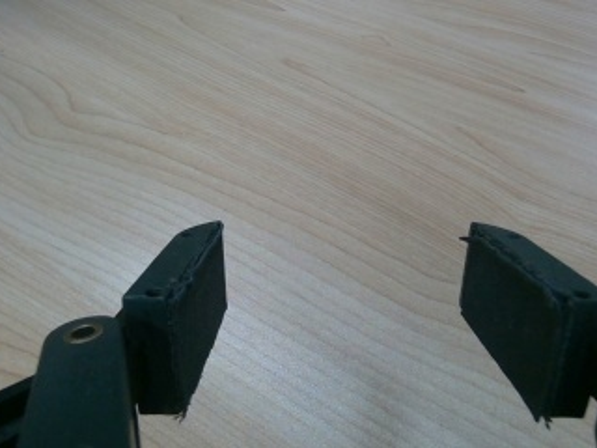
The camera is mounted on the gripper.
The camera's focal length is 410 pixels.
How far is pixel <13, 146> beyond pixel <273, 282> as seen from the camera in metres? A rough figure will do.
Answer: 0.04
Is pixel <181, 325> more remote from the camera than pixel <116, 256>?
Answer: No.
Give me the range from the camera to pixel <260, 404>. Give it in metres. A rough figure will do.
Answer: 0.14
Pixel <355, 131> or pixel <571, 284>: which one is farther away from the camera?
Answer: pixel <355, 131>
